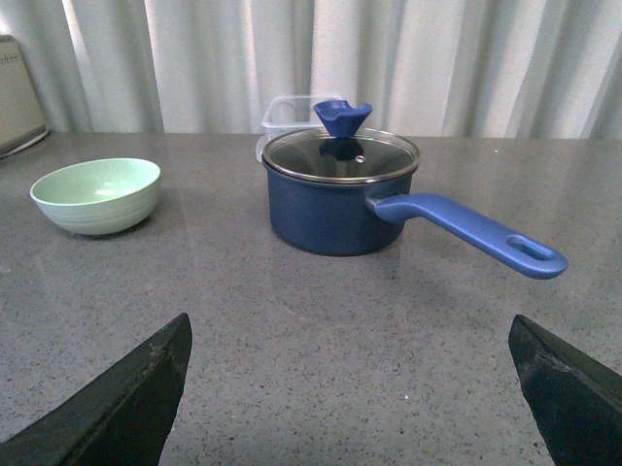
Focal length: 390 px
If the gripper moved sideways into the long handle near (521, 252), which side of the gripper, left or right, would trail behind the contact, as the camera sees it? Answer: left
To close the horizontal gap between the long handle near (521, 252) and the gripper by moving only the gripper, should it be shifted left or right? Answer: right
